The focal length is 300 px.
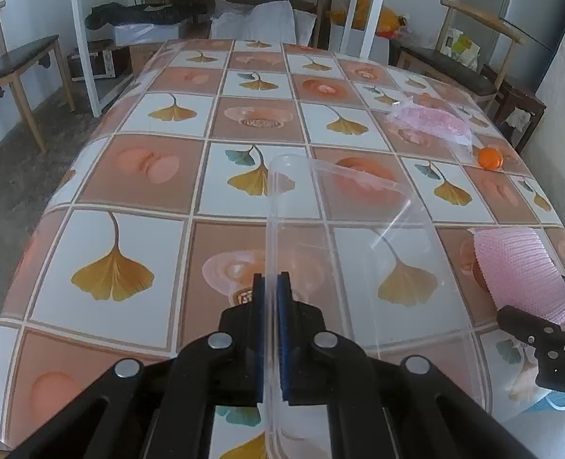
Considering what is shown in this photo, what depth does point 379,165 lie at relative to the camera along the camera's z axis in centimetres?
27.4

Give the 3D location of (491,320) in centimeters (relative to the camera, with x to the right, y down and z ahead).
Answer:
(16.0, 7.1, 17.6)

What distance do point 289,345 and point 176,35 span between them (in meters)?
1.241

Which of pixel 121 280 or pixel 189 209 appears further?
pixel 189 209

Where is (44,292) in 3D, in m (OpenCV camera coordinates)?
(-0.146, 0.042, 0.135)

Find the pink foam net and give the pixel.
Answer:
[522, 273]

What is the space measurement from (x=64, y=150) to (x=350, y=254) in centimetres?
125.9

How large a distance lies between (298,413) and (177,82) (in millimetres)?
387

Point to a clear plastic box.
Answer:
[356,254]

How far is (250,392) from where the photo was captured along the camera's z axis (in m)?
0.067

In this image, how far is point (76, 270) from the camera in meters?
0.151

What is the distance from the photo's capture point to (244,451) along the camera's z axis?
0.113 meters

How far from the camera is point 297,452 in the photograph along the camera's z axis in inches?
4.64

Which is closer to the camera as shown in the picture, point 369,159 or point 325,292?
point 325,292

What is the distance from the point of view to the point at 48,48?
2.472 ft

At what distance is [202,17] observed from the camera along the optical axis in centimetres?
105.9

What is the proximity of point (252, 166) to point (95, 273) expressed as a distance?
0.151 m

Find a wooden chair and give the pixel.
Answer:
(2, 67)

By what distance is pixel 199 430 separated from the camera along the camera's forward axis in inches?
1.97

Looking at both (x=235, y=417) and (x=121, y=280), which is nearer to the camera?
(x=235, y=417)
